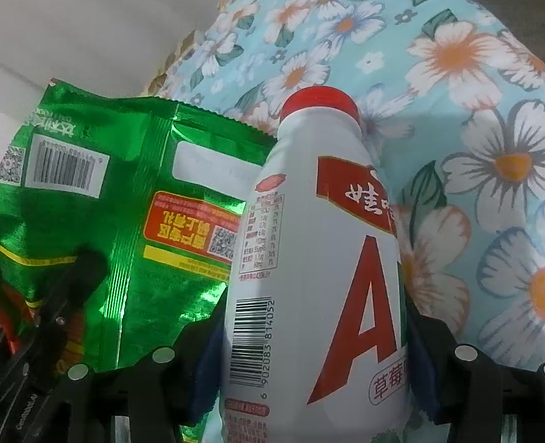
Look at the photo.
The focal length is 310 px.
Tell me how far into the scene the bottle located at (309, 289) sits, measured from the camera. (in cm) 8.3 cm.
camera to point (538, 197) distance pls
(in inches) 3.2 in.
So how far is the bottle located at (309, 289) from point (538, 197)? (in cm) 8.9 cm.
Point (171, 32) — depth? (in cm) 92.8 cm.
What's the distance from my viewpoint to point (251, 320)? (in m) 0.087 m.
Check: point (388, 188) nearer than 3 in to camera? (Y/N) N.
